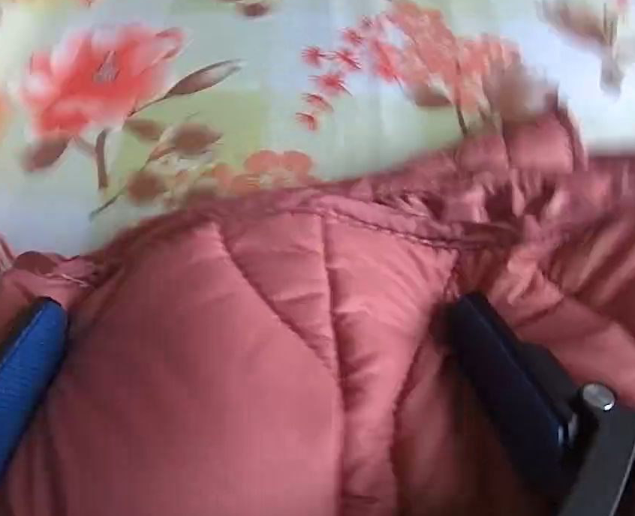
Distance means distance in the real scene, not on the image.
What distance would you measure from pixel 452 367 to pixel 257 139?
0.102 m

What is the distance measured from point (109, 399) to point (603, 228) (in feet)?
0.462

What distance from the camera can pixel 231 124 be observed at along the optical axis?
0.536 feet

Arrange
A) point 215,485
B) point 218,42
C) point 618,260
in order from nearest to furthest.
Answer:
point 215,485, point 618,260, point 218,42

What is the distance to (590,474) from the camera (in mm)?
61

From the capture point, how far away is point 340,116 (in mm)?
168

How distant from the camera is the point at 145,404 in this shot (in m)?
0.094

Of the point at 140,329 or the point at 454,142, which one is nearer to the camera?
the point at 140,329

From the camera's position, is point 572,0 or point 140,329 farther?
point 572,0

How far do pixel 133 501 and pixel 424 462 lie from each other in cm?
6.5

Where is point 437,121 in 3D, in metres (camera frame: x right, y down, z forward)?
(0.047, -0.051, 0.169)

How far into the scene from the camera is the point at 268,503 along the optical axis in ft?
0.290

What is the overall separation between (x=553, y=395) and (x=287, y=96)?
0.140 metres

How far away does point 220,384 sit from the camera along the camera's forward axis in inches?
3.82

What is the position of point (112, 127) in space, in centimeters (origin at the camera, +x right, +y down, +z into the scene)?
(-7.9, -4.9, 16.1)

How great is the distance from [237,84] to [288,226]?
3.21 inches

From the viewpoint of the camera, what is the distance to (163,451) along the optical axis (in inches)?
3.49

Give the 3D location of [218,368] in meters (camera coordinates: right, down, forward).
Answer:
(-0.021, 0.025, 0.099)

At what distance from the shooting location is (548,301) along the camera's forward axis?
0.119 m

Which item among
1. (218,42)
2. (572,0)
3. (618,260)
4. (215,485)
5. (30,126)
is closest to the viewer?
(215,485)

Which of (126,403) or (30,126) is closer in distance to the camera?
(126,403)

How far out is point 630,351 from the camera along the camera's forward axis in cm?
10.2

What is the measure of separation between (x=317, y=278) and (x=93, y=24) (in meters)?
0.174
